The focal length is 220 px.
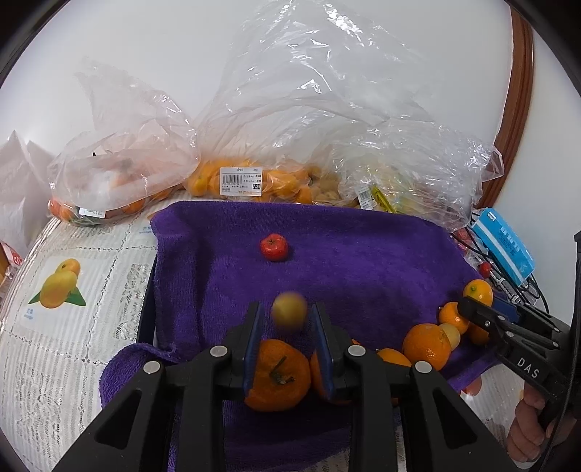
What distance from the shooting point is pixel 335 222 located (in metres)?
0.24

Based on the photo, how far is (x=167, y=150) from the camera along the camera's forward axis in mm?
156

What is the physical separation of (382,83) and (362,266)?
0.21 meters

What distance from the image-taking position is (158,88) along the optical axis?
23.1 centimetres

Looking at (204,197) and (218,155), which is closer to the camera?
(218,155)

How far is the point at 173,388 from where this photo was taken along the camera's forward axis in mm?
62

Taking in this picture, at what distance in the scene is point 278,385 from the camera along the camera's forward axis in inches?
3.77

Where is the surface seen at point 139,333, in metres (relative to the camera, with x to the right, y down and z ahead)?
(-0.083, 0.046, 0.100)

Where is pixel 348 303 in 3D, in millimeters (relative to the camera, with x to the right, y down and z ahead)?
(53, 44, 183)

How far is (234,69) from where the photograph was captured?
142mm

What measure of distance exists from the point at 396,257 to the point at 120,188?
0.32m

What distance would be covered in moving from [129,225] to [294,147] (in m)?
0.21

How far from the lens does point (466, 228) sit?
294 millimetres

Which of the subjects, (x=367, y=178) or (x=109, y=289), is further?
(x=367, y=178)

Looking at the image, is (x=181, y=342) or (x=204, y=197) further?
(x=204, y=197)

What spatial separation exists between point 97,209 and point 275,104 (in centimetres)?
21.5

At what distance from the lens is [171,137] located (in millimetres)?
149

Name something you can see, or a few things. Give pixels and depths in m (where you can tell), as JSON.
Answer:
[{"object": "small yellow-green fruit", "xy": [289, 311]}, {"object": "stemmed mandarin", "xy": [278, 374], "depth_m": 0.098}, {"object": "purple towel", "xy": [363, 261], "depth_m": 0.227}]
